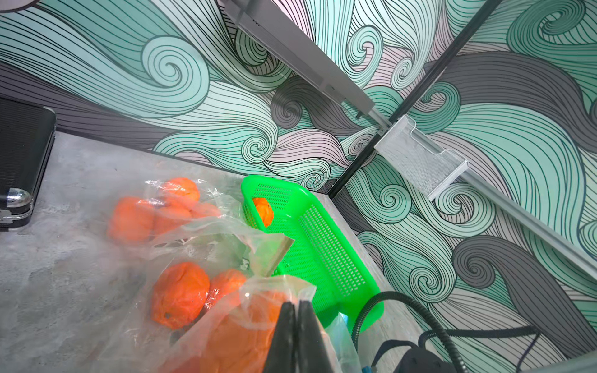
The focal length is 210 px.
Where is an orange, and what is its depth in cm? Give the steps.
Pixel: (181, 286)
Endpoints: (155, 283), (203, 306)
Size in pixels = √((203 - 155)² + (306 - 283)²) = 53 px
Actual size ≈ 6.8 cm
Distance from the camera = focal length × actual size / size in pixels = 210 × 6.8 / 53 = 26.9 cm
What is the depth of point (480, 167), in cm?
65.9
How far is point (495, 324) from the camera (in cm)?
59.9
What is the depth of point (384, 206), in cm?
85.8
